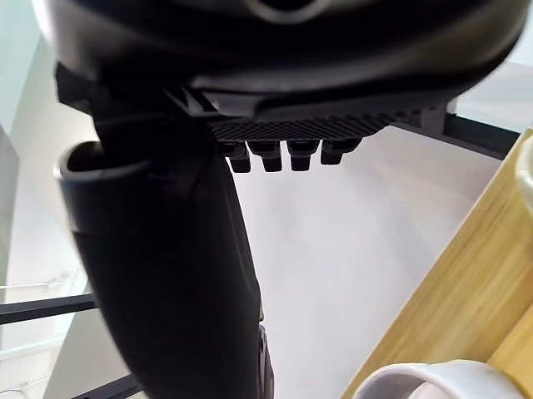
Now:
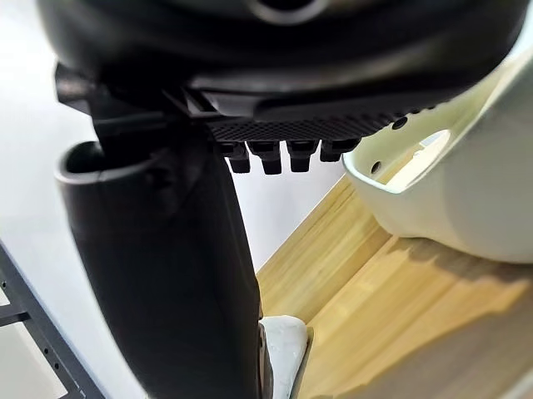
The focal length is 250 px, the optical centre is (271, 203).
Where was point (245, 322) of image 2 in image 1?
on the gripper
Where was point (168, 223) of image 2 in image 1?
on the gripper
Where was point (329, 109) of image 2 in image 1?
on the gripper
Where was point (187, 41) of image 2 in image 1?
on the gripper
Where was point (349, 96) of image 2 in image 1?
on the gripper
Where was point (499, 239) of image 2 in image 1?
out of view
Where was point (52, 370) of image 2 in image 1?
out of view
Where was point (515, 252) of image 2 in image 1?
out of view
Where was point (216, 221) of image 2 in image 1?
on the gripper
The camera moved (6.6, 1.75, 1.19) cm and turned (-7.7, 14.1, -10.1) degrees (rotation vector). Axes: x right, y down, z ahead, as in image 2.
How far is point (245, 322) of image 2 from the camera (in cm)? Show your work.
Same point in image 1: it moves with the camera, so can't triangulate
Depth by eye ≈ 7.1 cm
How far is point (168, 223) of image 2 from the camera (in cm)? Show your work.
Same point in image 1: it moves with the camera, so can't triangulate
Depth by eye ≈ 5.0 cm
